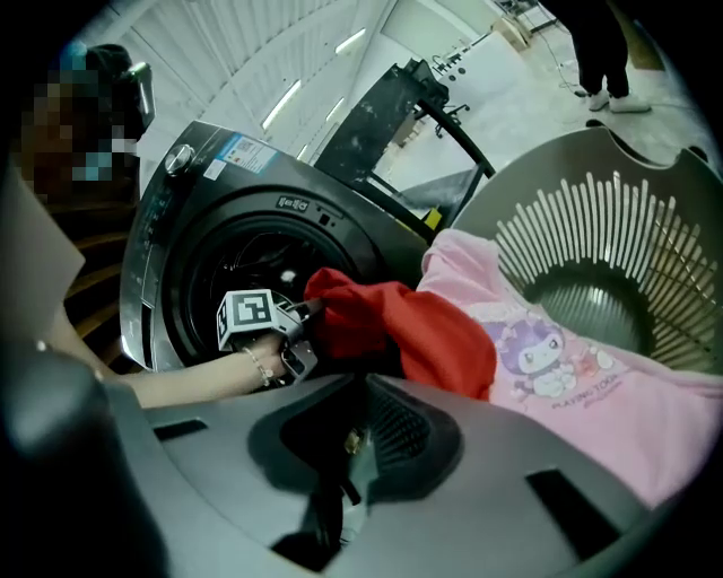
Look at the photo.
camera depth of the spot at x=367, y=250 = 35.3 centimeters
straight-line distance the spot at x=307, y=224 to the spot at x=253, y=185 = 12.2 centimeters
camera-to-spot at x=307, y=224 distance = 30.3 centimeters
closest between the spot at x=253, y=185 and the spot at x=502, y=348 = the spot at x=502, y=348
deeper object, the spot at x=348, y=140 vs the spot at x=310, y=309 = the spot at x=348, y=140
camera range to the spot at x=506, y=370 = 14.9 centimeters
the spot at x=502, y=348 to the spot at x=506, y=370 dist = 2.7 centimeters
